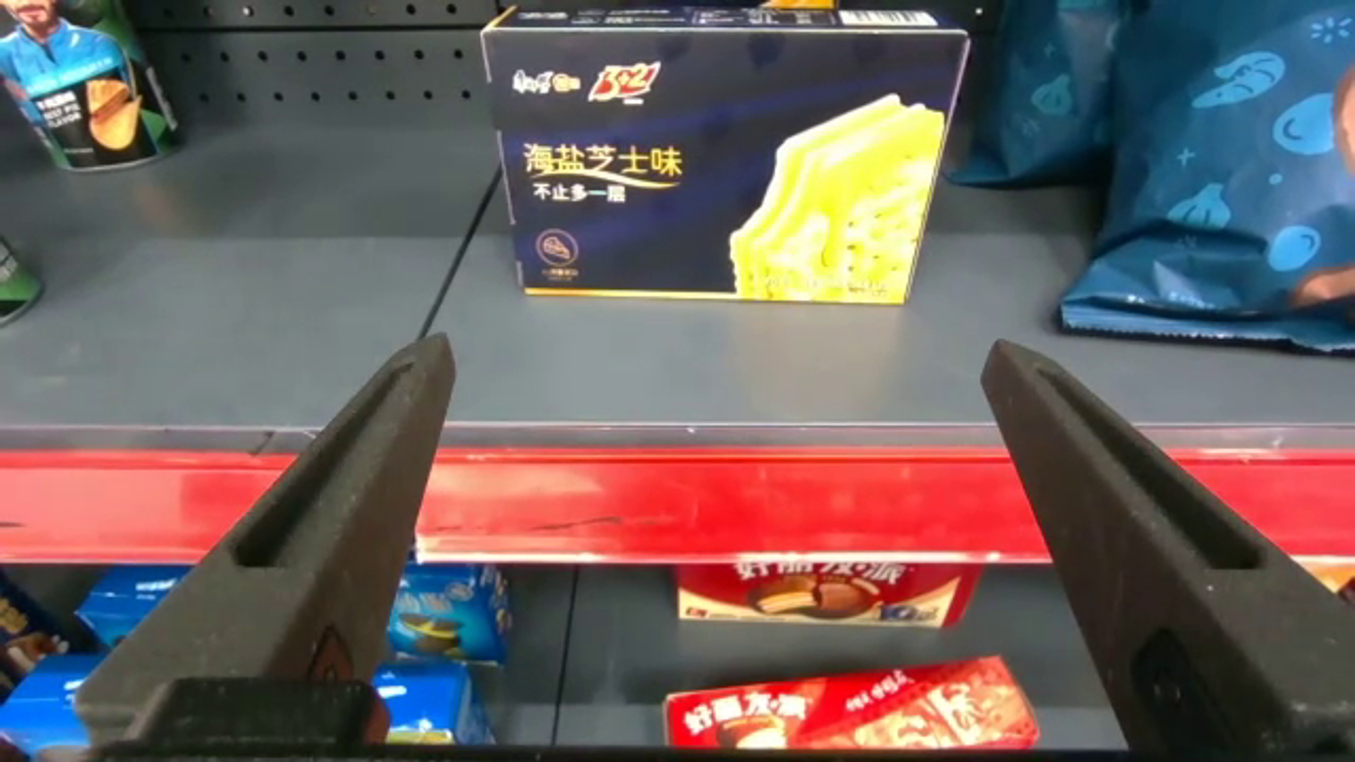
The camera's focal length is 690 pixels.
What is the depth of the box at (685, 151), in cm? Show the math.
True size ≈ 18.3 cm
Opposite edges: (497, 146), (942, 158)
Apparent size = sqrt((942 - 497)^2 + (158 - 146)^2) = 445 px
Depth = focal length * true size / apparent size = 690 * 18.3 / 445 = 28.4 cm
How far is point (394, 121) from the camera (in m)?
0.472
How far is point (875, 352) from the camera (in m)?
0.287
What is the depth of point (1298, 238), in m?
0.252
